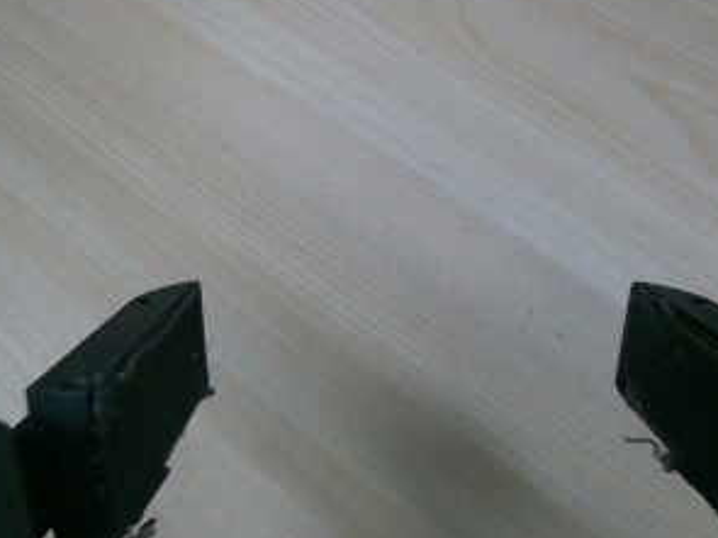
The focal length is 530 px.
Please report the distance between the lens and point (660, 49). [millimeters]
173 millimeters or so.
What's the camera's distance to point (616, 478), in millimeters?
Looks like 133 millimeters.
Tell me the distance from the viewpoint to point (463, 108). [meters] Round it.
Looks like 0.17 meters.
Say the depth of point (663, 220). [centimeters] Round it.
It's roughly 15 centimeters from the lens.
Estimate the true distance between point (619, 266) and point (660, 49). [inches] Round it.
Close to 3 inches.
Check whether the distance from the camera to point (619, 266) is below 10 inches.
Yes.
